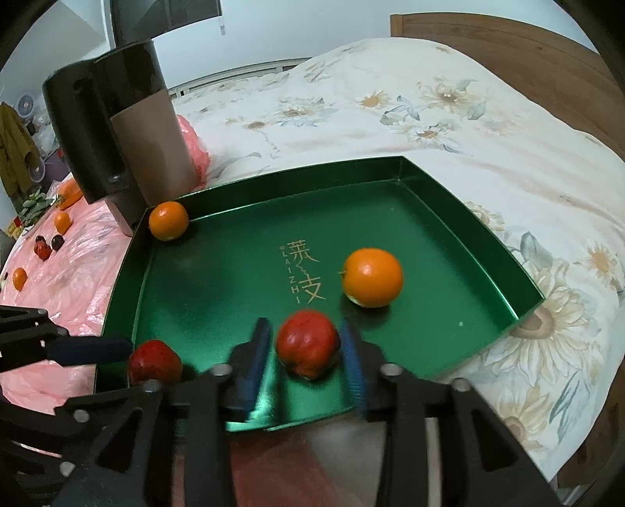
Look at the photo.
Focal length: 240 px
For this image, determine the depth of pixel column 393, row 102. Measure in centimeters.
about 42.6 centimeters
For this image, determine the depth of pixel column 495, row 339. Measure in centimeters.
about 9.8 centimeters
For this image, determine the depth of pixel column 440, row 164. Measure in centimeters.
about 27.3 centimeters
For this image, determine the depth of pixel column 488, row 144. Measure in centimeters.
about 29.7 centimeters
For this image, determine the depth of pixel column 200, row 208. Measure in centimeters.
about 23.2 centimeters
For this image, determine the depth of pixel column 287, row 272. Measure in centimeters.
about 18.0 centimeters
